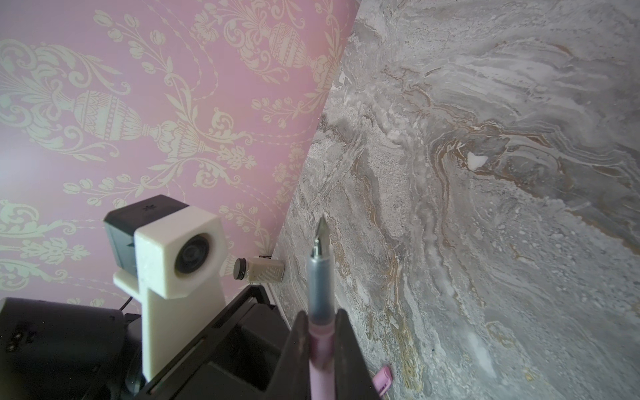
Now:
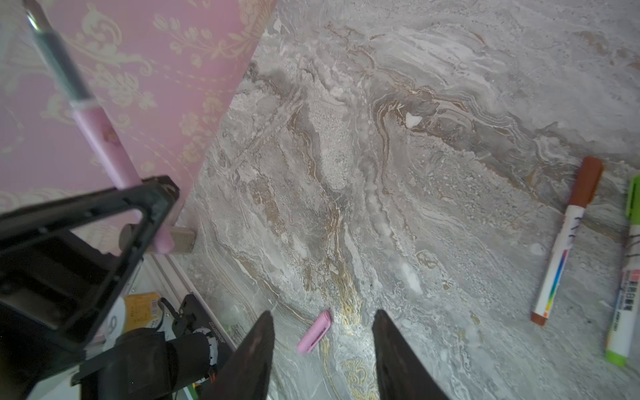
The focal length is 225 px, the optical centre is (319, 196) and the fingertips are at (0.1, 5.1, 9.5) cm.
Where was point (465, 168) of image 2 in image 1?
[550, 221]
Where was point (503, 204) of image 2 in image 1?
[617, 276]
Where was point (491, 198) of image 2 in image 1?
[595, 265]
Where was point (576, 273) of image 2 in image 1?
out of view
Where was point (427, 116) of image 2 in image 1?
[494, 155]
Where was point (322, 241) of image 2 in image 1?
[383, 290]
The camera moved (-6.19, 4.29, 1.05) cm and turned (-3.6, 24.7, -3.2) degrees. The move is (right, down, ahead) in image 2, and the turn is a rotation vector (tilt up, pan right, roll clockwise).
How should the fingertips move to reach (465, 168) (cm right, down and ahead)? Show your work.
Same point in image 1: (550, 221)
Lens distortion: small
Corrected for the turn = (550, 221) rotated by (3.6, -24.7, 3.2) degrees = (404, 209)
Parallax in x = 404 − 465 = -61 px
Pixels from centre = 404 − 319 = 85 px
Depth = (focal length × move right − pixels from centre × move ahead) / parallax = (225 × (-6.19) − 85 × 1.05) / (-61) = (-1392.75 − 89.25) / (-61) = -1482 / (-61) = 24.3 cm
Right of the camera ≈ 15.7 cm
Down from the camera ≈ -2.8 cm
From the fingertips = (right, down, depth) − fingertips = (15.7, -2.8, 24.3) − (0.1, 5.1, 9.5) = (15.6, -7.9, 14.8) cm
Between the fingers? no
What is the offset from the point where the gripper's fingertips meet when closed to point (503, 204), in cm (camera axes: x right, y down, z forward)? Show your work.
Same point in image 1: (617, 276)
Lens distortion: small
Corrected for the turn = (617, 276) rotated by (3.6, -24.7, 3.2) degrees = (435, 247)
Parallax in x = 435 − 503 = -68 px
Pixels from centre = 435 − 319 = 116 px
Depth = (focal length × move right − pixels from centre × move ahead) / parallax = (225 × (-6.19) − 116 × 1.05) / (-68) = (-1392.75 − 121.8) / (-68) = -1514.55 / (-68) = 22.3 cm
Right of the camera = (x − centre x) × depth / focal length = (503 − 319) × 22.3 / 225 = 18.2 cm
Down from the camera = (y − centre y) × depth / focal length = (204 − 196) × 22.3 / 225 = 0.8 cm
From the fingertips = (right, down, depth) − fingertips = (18.2, 0.8, 22.3) − (0.1, 5.1, 9.5) = (18.1, -4.3, 12.8) cm
Between the fingers? no
